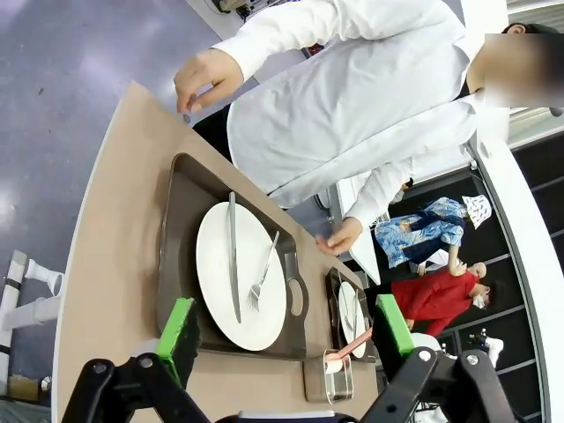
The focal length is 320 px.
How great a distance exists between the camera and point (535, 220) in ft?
11.501

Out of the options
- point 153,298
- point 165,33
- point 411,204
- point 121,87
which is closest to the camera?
point 153,298

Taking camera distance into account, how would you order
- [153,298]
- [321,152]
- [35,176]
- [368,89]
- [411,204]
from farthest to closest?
1. [411,204]
2. [35,176]
3. [321,152]
4. [368,89]
5. [153,298]

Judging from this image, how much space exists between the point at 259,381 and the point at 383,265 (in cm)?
192.4

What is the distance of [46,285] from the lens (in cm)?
88.5

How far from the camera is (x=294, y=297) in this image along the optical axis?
714 mm

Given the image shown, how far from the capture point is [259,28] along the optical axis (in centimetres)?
46.6

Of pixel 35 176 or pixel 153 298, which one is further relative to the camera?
pixel 35 176

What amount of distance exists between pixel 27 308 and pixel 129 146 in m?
0.511

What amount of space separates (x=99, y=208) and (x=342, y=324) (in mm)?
760

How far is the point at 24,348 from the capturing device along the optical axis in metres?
0.722

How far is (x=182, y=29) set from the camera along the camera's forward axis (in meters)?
2.209

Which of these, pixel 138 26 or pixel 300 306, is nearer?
pixel 300 306

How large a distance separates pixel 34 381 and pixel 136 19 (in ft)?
6.870

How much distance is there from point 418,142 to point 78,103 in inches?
54.57

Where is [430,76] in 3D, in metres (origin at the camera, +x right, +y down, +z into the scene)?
(0.291, -0.274, 0.538)

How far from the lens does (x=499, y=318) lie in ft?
11.538

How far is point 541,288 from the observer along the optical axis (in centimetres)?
310.9

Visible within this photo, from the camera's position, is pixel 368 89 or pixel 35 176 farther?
pixel 35 176

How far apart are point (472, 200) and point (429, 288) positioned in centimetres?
70.8

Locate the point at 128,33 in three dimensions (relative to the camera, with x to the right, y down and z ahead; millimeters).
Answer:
(-953, -1135, 1603)

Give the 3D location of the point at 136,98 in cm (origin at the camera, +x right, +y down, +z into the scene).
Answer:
(-22.6, -18.4, 44.0)

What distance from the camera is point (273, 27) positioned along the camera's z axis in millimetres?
469
